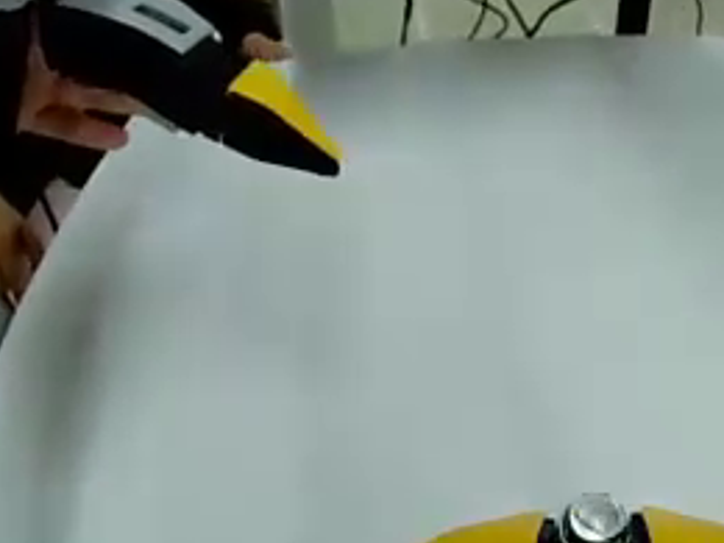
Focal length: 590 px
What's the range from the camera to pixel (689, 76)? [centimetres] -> 38.4 centimetres
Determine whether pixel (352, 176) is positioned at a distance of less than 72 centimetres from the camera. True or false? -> true
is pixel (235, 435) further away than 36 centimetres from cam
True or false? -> false
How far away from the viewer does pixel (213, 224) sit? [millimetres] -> 310 millimetres
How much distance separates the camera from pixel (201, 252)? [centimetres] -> 29.2 centimetres
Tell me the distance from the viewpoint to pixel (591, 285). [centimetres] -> 23.1 centimetres
